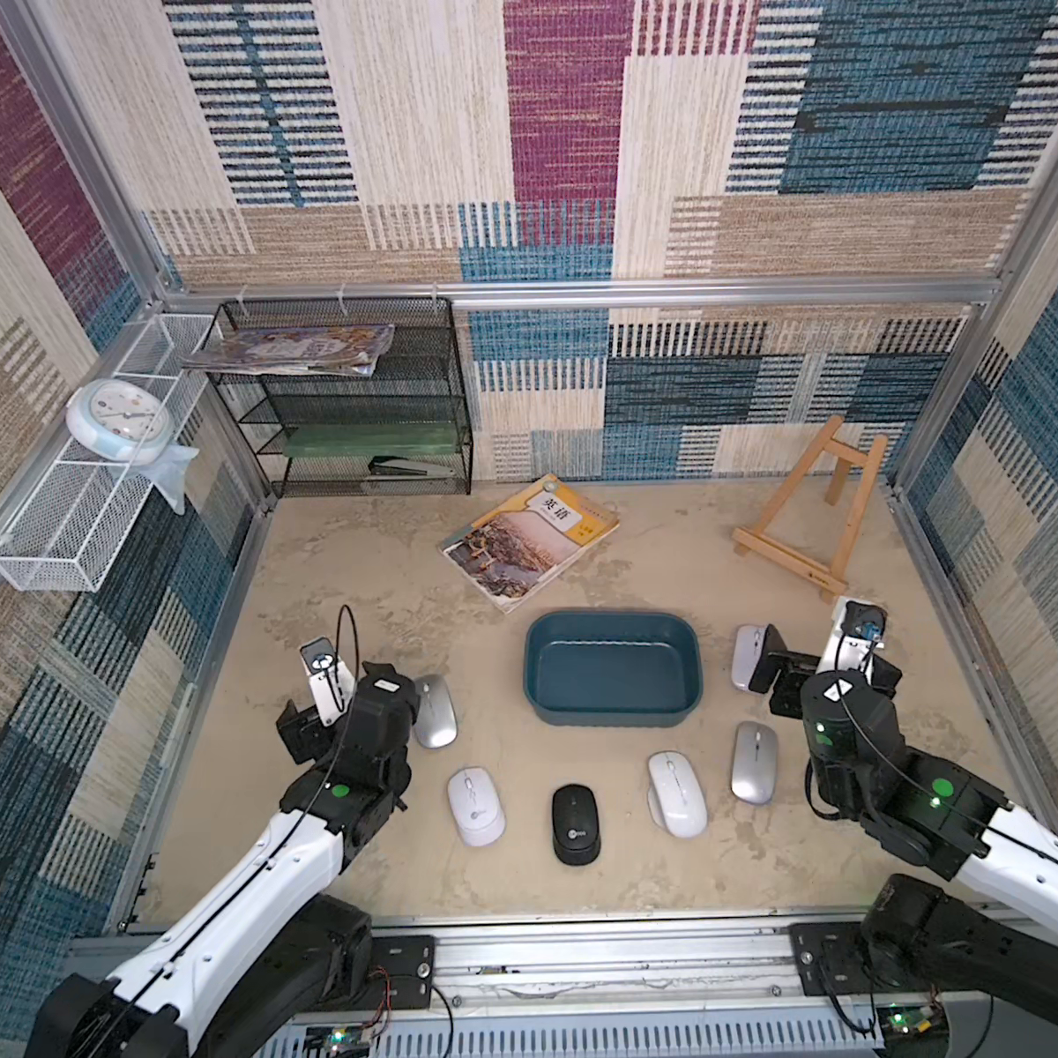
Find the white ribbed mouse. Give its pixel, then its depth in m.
(472, 793), 0.857 m
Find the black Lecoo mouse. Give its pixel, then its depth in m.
(575, 834), 0.817 m
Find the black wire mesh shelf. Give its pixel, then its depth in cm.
(400, 428), 113.8 cm
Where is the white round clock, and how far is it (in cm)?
(129, 422), 76.6 cm
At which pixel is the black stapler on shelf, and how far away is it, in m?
(381, 465), 1.115 m
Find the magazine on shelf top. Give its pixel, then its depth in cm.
(344, 348), 89.2 cm
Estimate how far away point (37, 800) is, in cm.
72.8
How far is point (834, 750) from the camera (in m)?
0.556
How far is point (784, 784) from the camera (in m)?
0.885
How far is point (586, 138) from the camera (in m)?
0.806
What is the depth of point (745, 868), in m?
0.824
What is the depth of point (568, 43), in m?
0.728
